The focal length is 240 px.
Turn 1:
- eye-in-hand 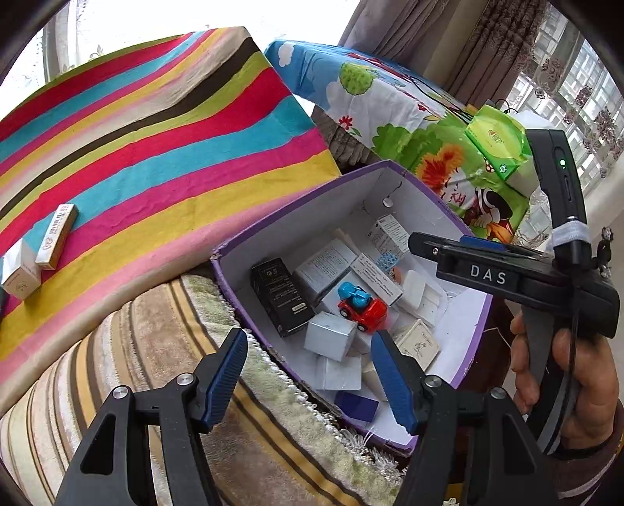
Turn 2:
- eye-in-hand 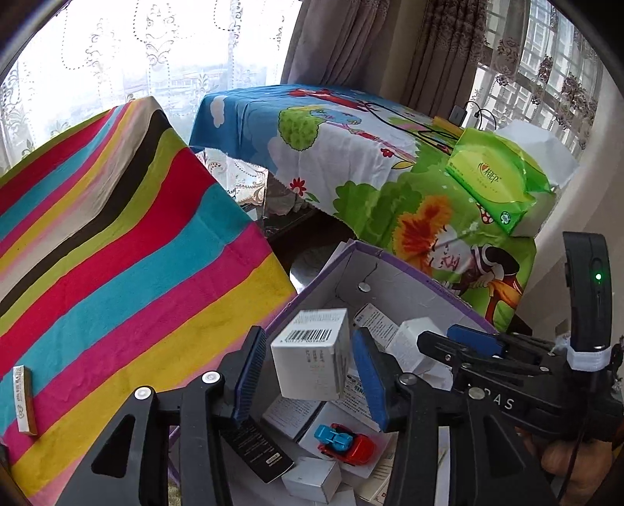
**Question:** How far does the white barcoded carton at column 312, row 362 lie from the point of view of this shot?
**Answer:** 10.3 centimetres.

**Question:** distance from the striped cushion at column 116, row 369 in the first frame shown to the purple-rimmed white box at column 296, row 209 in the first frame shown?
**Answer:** 21.4 centimetres.

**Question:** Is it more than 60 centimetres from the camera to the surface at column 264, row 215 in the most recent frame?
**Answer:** Yep.

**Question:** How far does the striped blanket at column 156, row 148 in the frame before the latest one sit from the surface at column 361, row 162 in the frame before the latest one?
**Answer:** 109.6 centimetres.

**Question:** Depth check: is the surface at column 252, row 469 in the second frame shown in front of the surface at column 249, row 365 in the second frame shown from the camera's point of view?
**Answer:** Nope.

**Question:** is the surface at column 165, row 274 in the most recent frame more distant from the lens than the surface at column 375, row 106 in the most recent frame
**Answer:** Nope.

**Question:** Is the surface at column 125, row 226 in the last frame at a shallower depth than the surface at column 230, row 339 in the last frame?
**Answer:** Nope.

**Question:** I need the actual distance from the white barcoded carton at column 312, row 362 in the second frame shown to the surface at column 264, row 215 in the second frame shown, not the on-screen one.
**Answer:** 100.3 centimetres.

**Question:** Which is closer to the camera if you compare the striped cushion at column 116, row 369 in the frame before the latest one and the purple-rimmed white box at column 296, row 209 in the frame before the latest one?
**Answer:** The striped cushion.

